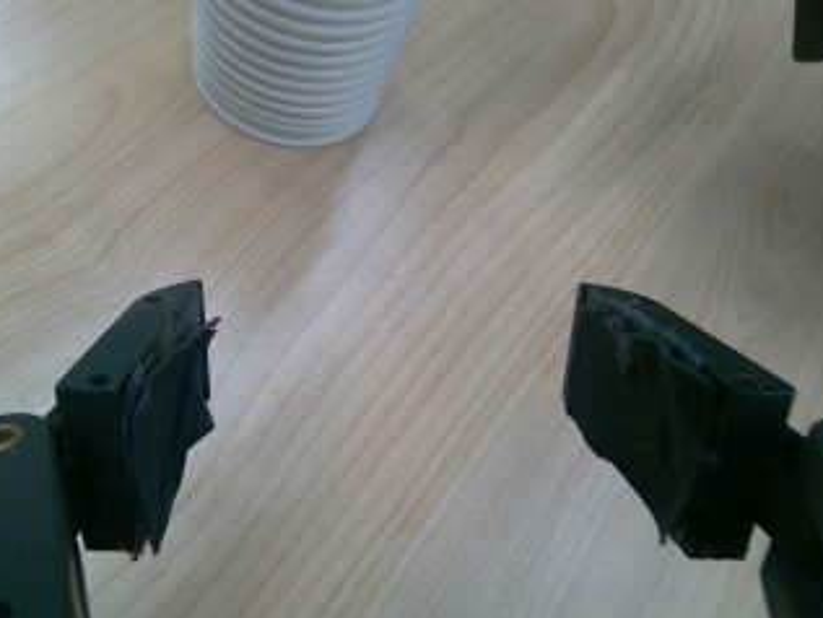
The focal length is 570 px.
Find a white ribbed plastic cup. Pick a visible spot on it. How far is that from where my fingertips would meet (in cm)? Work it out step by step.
Where the fingertips would meet: at (382, 321), depth ≈ 11.2 cm
White ribbed plastic cup: at (292, 58), depth ≈ 17.4 cm
Ahead = object depth - fingertip depth = 17.4 - 11.2 = 6.2 cm
Right of the fingertips ≈ -2.2 cm
Down from the fingertips ≈ -8.1 cm
Straight-line distance = sqrt(ahead^2 + right^2 + down^2) = sqrt(6.2^2 + (-2.2)^2 + (-8.1)^2) = 10.4 cm
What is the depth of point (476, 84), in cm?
23.4
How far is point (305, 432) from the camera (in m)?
0.162
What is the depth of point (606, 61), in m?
0.259
